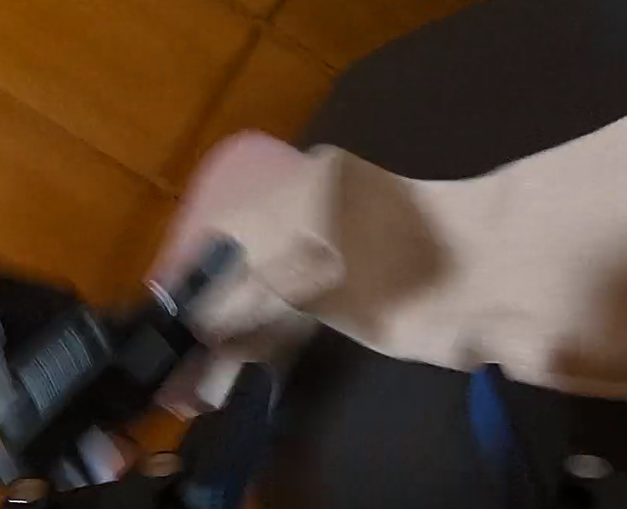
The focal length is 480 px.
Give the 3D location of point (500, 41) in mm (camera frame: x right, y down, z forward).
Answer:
(158, -186, 359)

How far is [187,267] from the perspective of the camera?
0.750 feet

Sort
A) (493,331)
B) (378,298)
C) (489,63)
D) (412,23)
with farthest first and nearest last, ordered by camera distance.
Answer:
(412,23), (489,63), (378,298), (493,331)

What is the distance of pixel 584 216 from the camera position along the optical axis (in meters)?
0.200

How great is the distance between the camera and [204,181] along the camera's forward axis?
50.6cm

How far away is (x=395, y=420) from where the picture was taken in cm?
26.2

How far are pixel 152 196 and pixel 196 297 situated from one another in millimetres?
731

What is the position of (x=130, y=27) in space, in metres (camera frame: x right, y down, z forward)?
(-0.381, -0.450, 0.829)

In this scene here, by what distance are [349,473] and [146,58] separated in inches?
33.87

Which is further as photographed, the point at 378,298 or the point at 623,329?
the point at 378,298

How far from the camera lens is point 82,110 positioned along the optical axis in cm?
82.7

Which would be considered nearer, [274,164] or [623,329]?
[623,329]

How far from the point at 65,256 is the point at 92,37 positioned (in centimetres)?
43.7

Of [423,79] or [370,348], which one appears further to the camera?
[423,79]

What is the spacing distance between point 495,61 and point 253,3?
722 mm

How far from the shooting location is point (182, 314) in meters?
0.236

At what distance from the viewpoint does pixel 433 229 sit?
27.6cm

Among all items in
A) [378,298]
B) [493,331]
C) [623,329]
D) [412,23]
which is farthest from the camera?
[412,23]

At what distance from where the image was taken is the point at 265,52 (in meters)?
0.929

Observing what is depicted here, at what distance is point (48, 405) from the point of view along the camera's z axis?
0.195 meters

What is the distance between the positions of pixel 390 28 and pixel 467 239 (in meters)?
0.915

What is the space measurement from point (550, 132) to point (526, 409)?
0.720 ft

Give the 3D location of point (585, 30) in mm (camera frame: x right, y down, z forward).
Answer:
(183, -156, 261)
